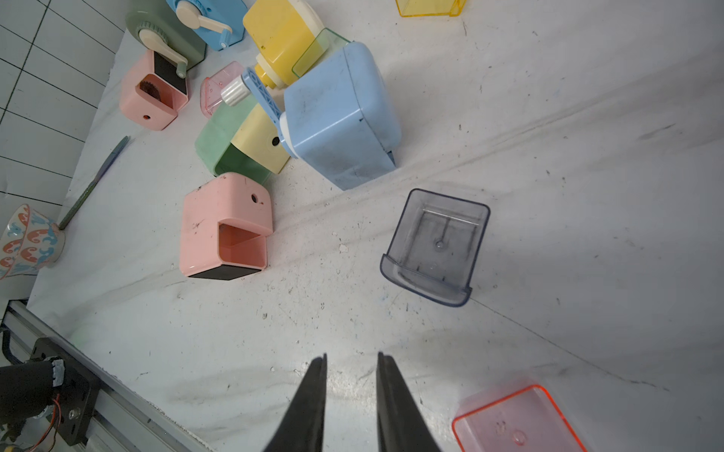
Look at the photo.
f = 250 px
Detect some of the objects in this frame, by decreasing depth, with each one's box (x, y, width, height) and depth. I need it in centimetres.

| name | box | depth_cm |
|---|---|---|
| clear pink plastic tray | [199, 61, 45, 58] | 30.3 |
| yellow pencil sharpener | [243, 0, 81, 89] | 24.2 |
| clear gray plastic tray | [380, 189, 110, 118] | 18.2 |
| blue pencil sharpener | [222, 42, 180, 148] | 14.7 |
| clear pink plastic tray | [452, 385, 135, 67] | 14.2 |

